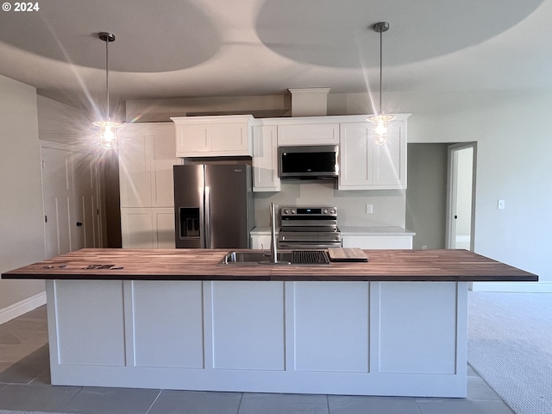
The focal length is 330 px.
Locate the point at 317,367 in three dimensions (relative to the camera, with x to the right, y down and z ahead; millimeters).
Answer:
(269, 1033, 2129)

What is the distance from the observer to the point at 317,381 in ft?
6.98

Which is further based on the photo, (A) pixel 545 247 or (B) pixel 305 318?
(A) pixel 545 247

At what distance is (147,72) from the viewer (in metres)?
3.29

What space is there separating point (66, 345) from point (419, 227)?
4803 mm

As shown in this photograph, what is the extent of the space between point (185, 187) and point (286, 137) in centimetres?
130

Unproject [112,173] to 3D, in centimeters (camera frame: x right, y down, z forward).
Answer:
(-260, -53, 527)

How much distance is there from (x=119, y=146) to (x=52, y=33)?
5.75ft

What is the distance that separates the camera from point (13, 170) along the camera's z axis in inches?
136

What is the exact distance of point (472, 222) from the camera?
4219 millimetres

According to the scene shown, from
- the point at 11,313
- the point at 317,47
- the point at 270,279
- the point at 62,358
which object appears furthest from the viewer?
the point at 11,313

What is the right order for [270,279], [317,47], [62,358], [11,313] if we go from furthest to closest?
[11,313] → [317,47] → [62,358] → [270,279]

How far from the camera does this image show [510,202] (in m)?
4.12

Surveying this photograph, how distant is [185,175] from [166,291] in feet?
5.80

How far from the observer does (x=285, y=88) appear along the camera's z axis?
391 centimetres

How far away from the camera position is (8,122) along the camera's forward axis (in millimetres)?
3406

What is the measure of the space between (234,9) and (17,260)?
11.1ft

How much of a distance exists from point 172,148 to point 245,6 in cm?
225

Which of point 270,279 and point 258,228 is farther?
point 258,228

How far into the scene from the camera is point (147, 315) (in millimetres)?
2184

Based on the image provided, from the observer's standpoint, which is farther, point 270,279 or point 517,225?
point 517,225

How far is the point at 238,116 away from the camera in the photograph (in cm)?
376

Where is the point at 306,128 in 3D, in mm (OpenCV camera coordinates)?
(357, -911, 3871)
